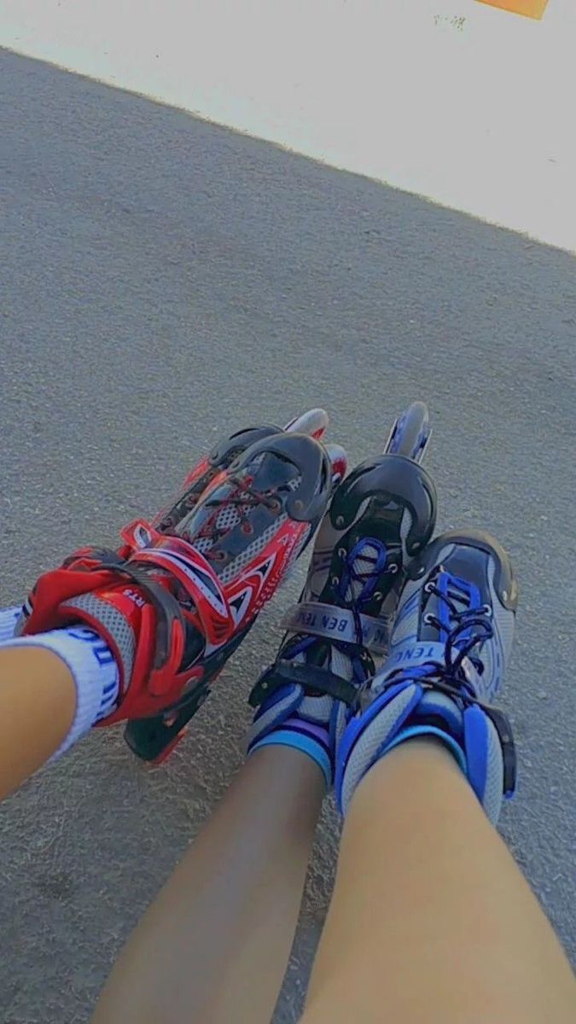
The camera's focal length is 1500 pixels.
The vector from the plastic ankle buckle at column 302, row 680 to the velcro ankle strap at column 338, row 625 has a length of 0.10 meters.
From the lens, the surface at column 70, row 316 is about 1.94 meters away.
From where the picture was taken, the velcro ankle strap at column 338, row 625 is about 1.50 meters away.
The plastic ankle buckle at column 302, row 680 is at a depth of 1.42 meters.
The z-distance from the camera to the surface at column 565, row 450 is 1.94 meters.
